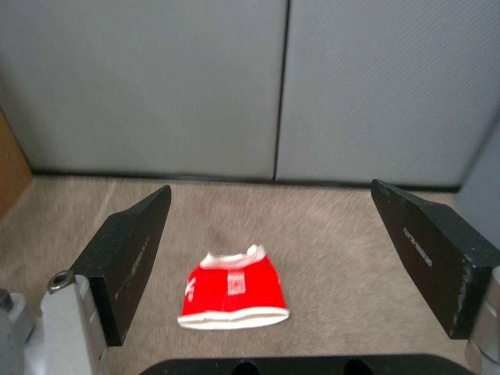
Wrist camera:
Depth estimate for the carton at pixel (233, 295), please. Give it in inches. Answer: About 16 in
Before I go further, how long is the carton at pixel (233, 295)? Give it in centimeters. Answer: About 16 cm
